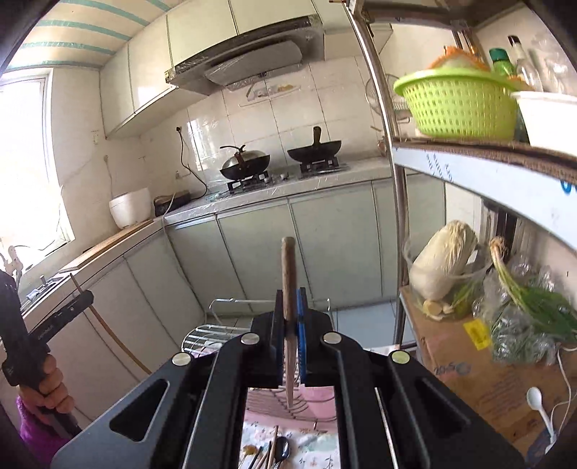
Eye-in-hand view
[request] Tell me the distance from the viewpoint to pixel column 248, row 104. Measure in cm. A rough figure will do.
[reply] 136
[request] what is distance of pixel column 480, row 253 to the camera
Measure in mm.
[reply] 394
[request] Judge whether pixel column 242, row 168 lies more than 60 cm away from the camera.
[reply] yes
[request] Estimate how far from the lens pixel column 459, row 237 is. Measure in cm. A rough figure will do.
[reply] 40
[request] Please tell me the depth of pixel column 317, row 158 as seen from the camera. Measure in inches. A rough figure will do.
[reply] 45
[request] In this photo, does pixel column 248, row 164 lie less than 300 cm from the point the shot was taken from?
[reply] yes
